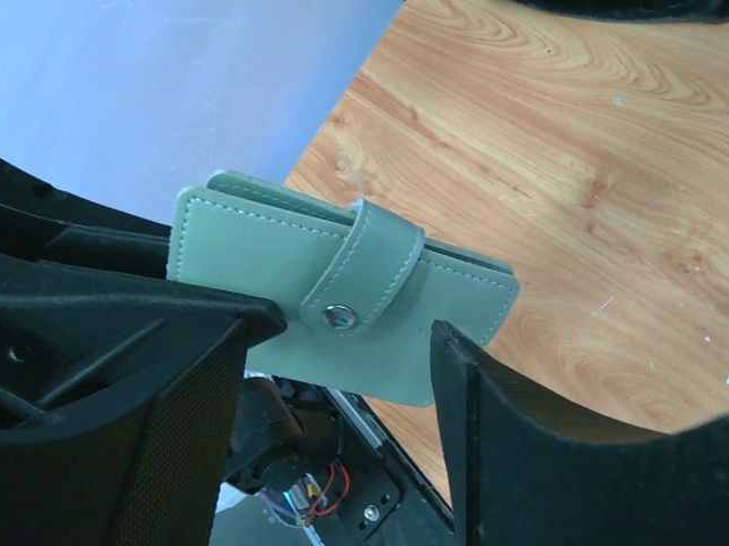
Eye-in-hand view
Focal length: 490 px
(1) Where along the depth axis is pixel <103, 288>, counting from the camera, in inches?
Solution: 5.3 in
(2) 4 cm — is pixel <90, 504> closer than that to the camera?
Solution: no
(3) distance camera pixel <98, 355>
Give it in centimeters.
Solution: 15.0 cm
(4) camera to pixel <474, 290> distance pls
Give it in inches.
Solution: 6.0 in
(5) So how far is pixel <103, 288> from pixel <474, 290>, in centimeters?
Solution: 10.8 cm
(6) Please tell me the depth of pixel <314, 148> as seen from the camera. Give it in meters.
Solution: 0.603 m
